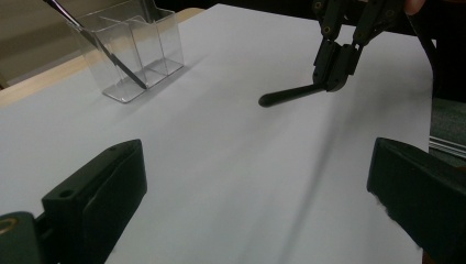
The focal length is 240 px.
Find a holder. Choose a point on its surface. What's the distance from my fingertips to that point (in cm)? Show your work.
Where the fingertips would meet: at (253, 148), depth ≈ 11.4 cm
Holder: at (133, 28), depth ≈ 29.2 cm
Forward = object depth − fingertip depth = 29.2 − 11.4 = 17.8 cm
Right of the fingertips ≈ -13.3 cm
Down from the fingertips ≈ -13.6 cm
Straight-line distance = √(forward² + right² + down²) = √(17.8² + (-13.3)² + (-13.6)²) = 26.1 cm
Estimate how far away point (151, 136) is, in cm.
28.1
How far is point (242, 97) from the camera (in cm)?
33.4
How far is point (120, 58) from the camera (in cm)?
29.3
